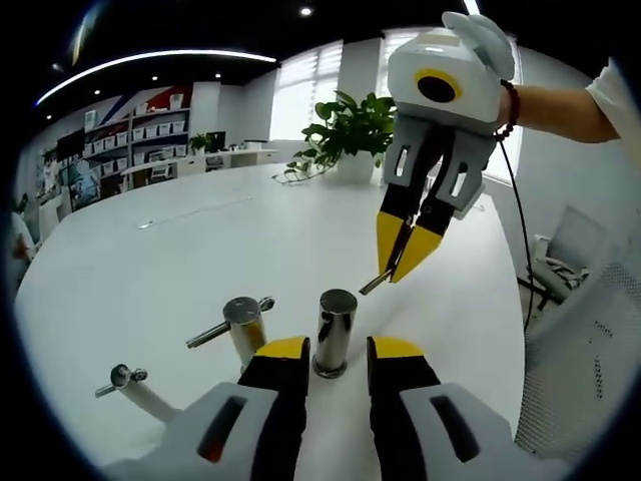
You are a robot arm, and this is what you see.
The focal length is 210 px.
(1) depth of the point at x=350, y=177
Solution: It's about 0.735 meters away.
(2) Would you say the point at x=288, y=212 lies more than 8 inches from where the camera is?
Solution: yep
